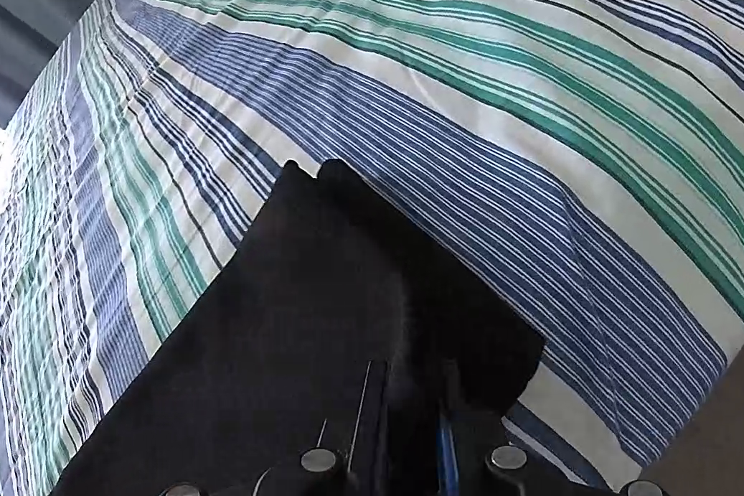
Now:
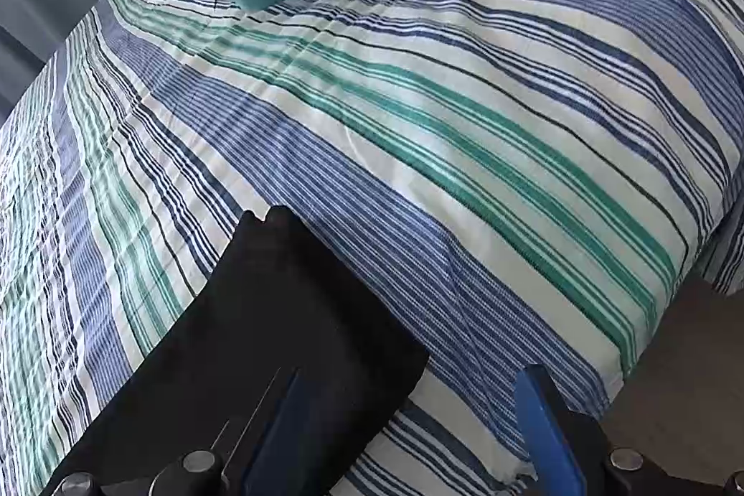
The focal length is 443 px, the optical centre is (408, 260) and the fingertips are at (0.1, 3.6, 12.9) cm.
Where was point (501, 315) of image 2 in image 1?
[630, 290]
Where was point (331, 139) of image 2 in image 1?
[392, 83]
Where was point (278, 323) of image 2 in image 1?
[338, 303]
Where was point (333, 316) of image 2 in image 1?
[417, 293]
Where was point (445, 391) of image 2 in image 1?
[563, 389]
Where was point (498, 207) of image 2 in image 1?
[620, 155]
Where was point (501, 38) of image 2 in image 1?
out of view
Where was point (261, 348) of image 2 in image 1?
[315, 336]
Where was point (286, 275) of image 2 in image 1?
[343, 242]
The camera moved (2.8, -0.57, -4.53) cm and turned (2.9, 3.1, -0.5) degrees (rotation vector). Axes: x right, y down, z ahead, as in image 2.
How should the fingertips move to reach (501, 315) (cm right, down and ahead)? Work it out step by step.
In image 1: (630, 290)
Lens distortion: too large to triangulate
Depth by eye ≈ 18.4 cm
Right of the camera = (x - centre x) · depth / focal length = (501 - 408) · 18.4 / 443 = 3.9 cm
Down from the camera = (y - centre y) · depth / focal length = (315 - 260) · 18.4 / 443 = 2.3 cm
Offset = (right, down, depth) - fingertips = (3.9, 2.3, 18.4) - (0.1, 3.6, 12.9) = (3.8, -1.3, 5.5) cm
Is that point where the fingertips would close? no
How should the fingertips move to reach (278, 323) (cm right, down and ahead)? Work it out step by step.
In image 1: (338, 303)
Lens distortion: too large to triangulate
Depth by eye ≈ 20.1 cm
Right of the camera ≈ -6.1 cm
Down from the camera ≈ 3.0 cm
Offset = (right, down, depth) - fingertips = (-6.1, 3.0, 20.1) - (0.1, 3.6, 12.9) = (-6.2, -0.6, 7.2) cm
Is that point where the fingertips would close? no
